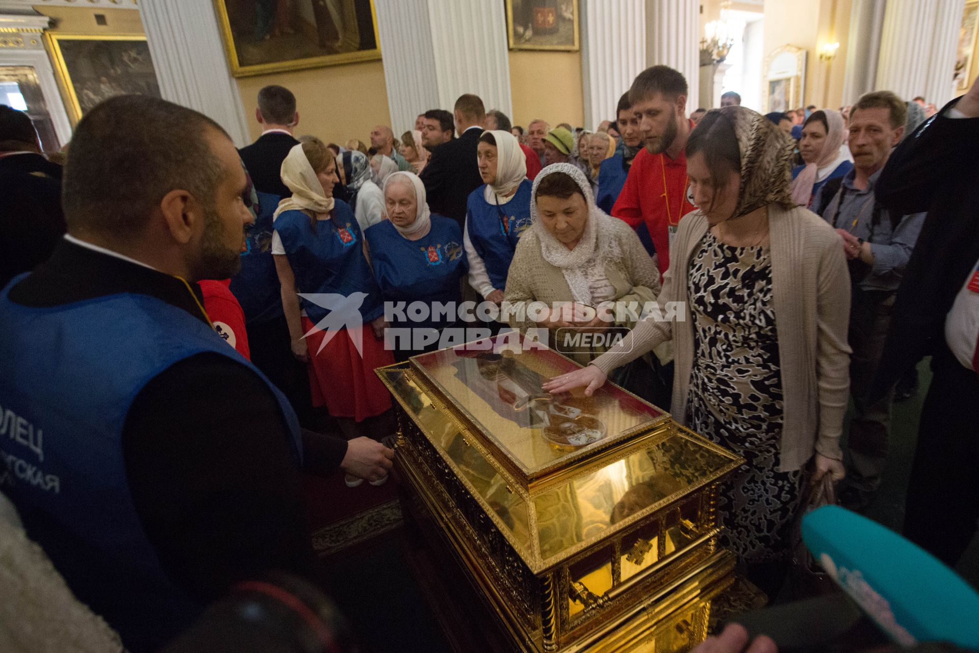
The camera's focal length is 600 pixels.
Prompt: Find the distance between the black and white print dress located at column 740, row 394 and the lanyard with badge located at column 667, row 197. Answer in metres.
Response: 1.02

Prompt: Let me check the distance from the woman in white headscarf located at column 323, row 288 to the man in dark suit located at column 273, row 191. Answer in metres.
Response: 0.79

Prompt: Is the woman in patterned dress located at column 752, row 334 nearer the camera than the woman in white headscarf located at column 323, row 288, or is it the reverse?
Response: woman in patterned dress

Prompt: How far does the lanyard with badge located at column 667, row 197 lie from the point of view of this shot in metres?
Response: 2.32

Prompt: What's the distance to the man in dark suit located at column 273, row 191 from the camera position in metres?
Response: 3.02

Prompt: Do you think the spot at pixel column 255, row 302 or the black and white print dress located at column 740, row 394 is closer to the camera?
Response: black and white print dress located at column 740, row 394

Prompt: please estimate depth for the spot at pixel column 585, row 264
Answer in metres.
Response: 2.00

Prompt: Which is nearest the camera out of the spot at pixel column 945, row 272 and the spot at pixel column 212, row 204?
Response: spot at pixel column 212, row 204

